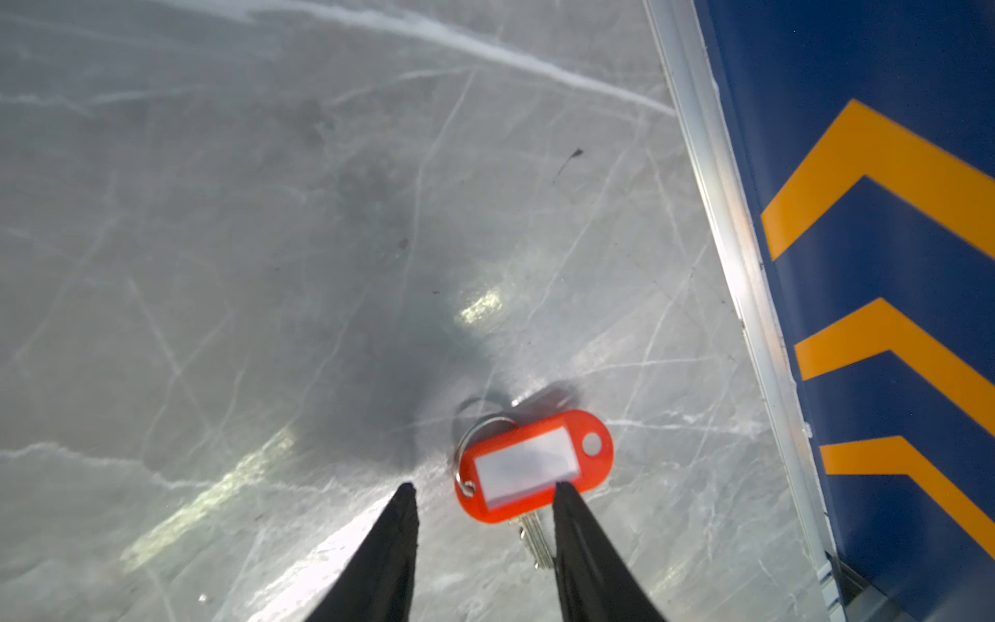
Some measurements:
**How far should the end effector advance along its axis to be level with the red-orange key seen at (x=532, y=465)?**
1.2 cm

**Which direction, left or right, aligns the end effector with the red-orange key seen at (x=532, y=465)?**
right

